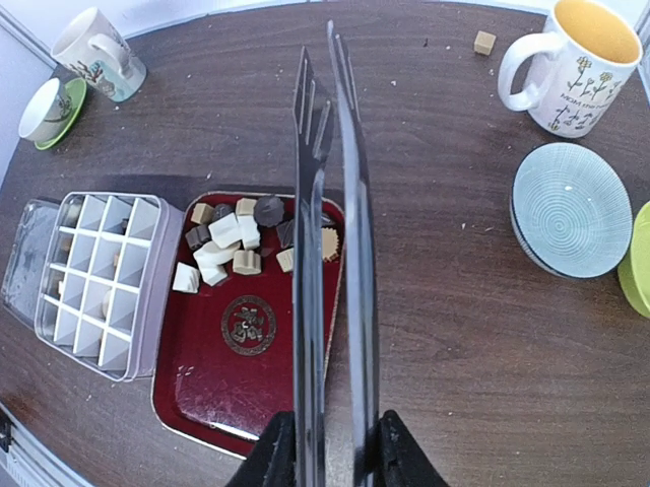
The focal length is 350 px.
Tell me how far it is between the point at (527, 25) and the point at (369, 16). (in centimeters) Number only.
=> 21
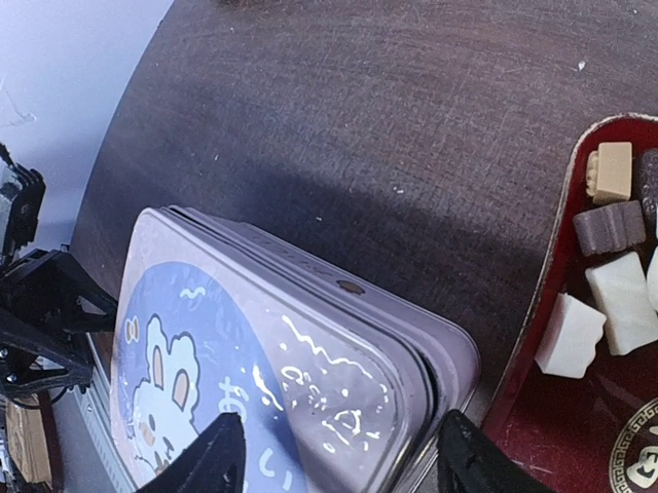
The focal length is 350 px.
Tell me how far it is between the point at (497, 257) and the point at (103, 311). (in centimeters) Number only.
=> 28
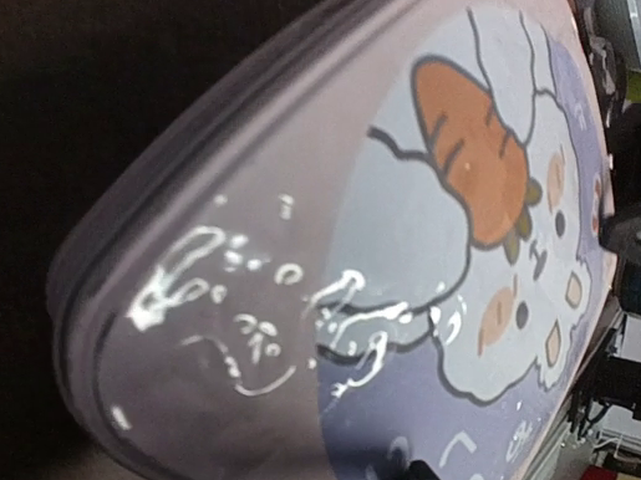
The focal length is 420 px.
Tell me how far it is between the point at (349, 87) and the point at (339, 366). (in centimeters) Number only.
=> 5
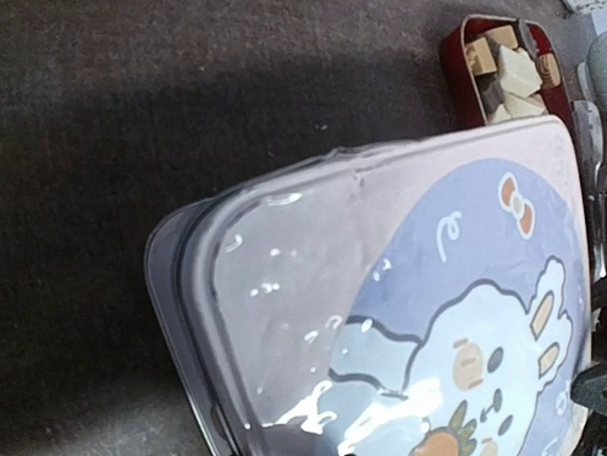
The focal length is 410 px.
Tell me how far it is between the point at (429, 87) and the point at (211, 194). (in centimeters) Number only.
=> 14
